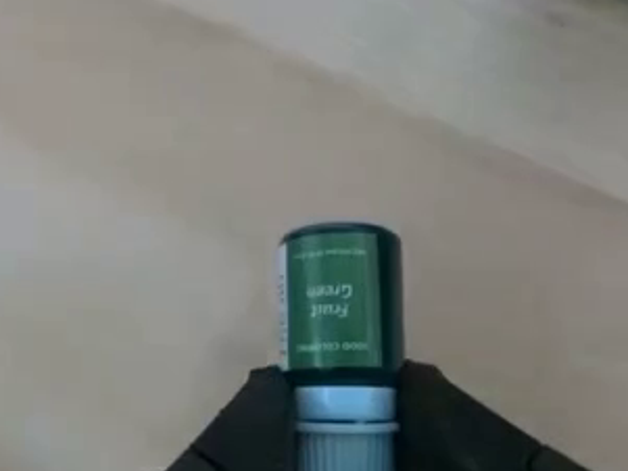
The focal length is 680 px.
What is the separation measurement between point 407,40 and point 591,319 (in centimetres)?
7.3

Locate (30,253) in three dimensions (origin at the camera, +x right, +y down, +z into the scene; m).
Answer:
(-0.070, 0.004, 0.163)

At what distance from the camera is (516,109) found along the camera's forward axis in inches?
5.88

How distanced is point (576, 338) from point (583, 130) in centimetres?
4.4

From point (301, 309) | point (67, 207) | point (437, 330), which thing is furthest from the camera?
point (67, 207)

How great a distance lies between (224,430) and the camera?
78 mm

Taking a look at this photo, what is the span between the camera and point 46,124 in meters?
0.170

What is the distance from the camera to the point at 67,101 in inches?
6.68

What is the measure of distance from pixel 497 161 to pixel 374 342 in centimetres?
6.6

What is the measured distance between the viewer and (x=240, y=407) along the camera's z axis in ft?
0.282

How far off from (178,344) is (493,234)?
0.073 m

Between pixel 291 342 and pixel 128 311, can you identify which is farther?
pixel 128 311

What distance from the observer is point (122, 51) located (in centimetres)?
17.0

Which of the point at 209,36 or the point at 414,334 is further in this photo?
the point at 209,36

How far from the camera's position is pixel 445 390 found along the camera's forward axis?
93mm

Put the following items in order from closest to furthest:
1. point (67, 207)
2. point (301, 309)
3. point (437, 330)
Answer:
point (301, 309), point (437, 330), point (67, 207)

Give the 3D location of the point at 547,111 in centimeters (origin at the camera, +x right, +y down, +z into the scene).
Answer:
(4.9, -2.6, 14.8)

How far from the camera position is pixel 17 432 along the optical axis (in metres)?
0.154

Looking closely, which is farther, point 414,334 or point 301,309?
point 414,334

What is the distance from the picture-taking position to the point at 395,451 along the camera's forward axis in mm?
94

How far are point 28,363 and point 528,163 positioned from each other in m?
0.123

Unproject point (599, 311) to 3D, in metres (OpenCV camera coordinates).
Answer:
(0.057, 0.015, 0.138)
